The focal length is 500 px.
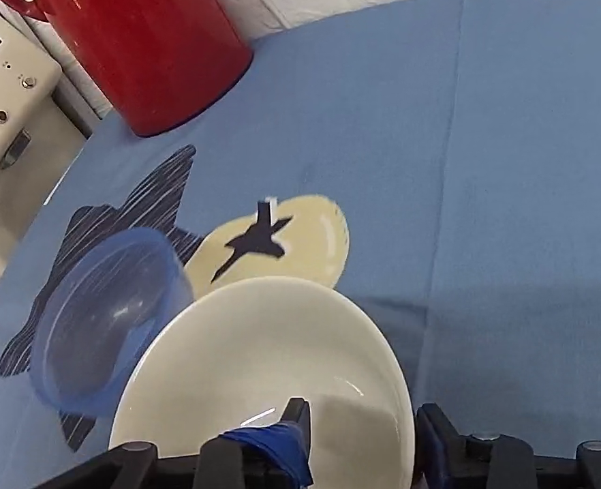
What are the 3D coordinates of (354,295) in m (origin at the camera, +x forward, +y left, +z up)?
(0.224, -0.024, -0.023)

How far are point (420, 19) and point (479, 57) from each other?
89 millimetres

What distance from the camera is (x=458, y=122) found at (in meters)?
0.267

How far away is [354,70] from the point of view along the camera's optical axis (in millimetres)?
352

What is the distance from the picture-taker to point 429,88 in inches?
11.79

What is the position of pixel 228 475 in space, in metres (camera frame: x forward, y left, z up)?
(0.080, 0.013, -0.039)

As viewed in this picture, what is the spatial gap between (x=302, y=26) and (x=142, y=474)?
0.444m

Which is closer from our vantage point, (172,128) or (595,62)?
(595,62)

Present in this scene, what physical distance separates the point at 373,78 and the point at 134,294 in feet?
0.684

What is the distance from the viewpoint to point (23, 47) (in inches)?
20.36

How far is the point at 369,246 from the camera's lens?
0.239m

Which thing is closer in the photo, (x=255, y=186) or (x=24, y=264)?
(x=255, y=186)

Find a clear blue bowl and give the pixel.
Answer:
(109, 315)

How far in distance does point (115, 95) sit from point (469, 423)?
40.2cm

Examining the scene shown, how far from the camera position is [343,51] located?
379 millimetres

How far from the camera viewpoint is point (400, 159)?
0.879 feet

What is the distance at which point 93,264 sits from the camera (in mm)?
274

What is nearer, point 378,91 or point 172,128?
point 378,91
